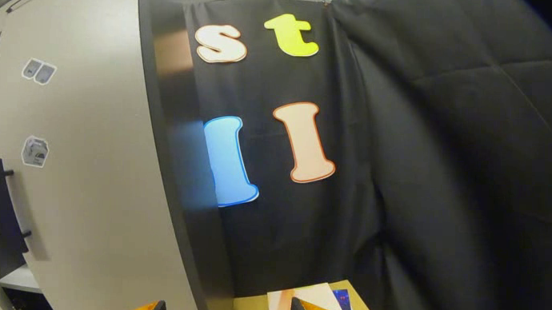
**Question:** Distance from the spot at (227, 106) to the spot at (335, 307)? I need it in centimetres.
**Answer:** It's about 75.9 centimetres.

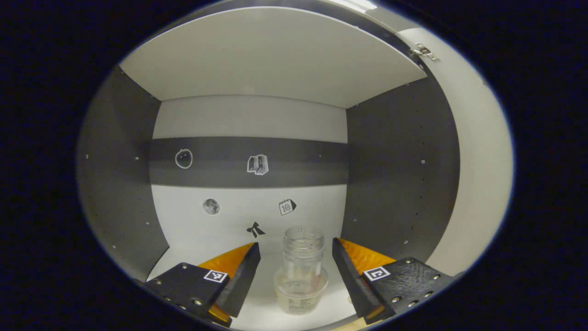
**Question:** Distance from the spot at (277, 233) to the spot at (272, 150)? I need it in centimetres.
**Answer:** It's about 22.1 centimetres.

